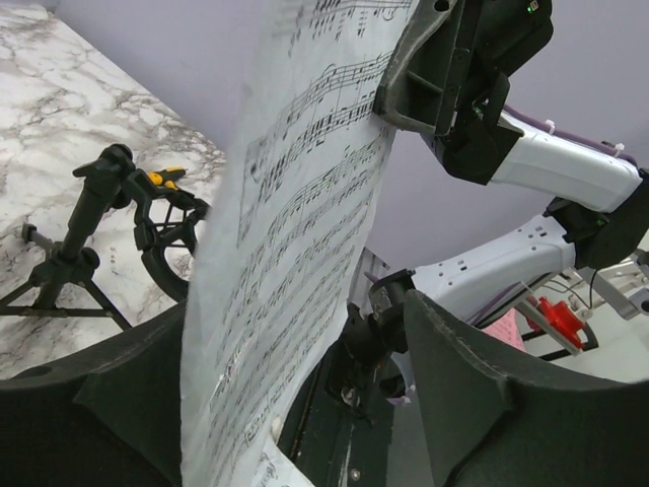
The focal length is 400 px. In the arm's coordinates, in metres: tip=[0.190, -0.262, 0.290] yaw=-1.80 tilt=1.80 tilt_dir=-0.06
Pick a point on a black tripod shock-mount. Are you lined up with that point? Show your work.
Black tripod shock-mount: at (114, 183)
Spot straight below the gripper: (266, 347)
Offset right in the image: about -0.105 m
Offset up in the image: about 0.133 m
Image right, in the arm's axes = (cos(yaw), sin(yaw)) = (cos(-1.80), sin(-1.80)) = (-0.227, -0.974)
Image up, in the arm's axes = (-sin(yaw), cos(yaw)) = (0.974, -0.227)
Move = offset right * image right + offset up * image up = -0.105 * (-0.227, -0.974) + 0.133 * (0.974, -0.227) = (0.153, 0.072) m
New position = tip + move = (0.190, -0.262) + (0.153, 0.072) = (0.343, -0.190) m
Distance to move = sqrt(0.153^2 + 0.072^2) = 0.169 m
Lined up (within 0.02 m)? 0.169 >= 0.02, so no
